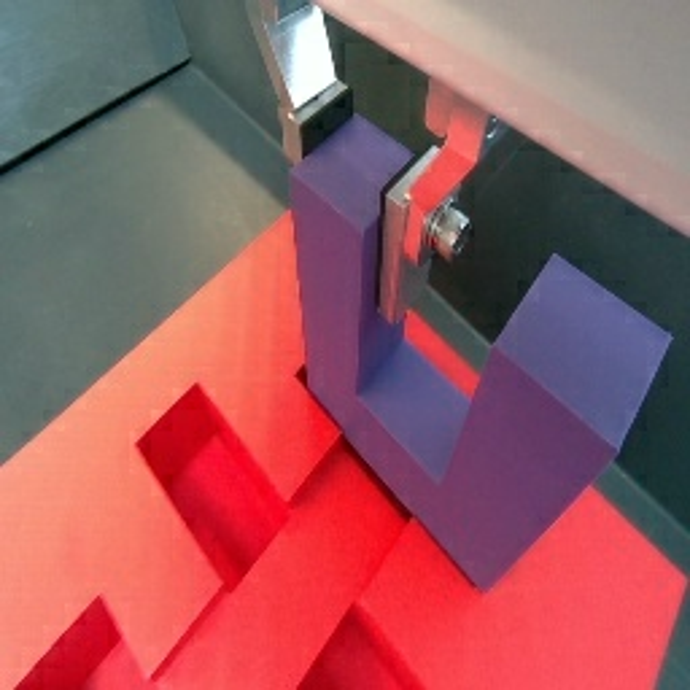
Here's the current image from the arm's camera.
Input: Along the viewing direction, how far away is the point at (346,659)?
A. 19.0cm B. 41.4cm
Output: A.
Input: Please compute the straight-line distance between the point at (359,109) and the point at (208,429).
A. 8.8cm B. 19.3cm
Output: B.
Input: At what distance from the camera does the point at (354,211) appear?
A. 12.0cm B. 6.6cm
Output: A.
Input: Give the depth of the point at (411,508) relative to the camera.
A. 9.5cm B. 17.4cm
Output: B.
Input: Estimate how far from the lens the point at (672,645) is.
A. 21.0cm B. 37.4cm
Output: A.
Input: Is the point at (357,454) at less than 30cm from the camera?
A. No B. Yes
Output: B.
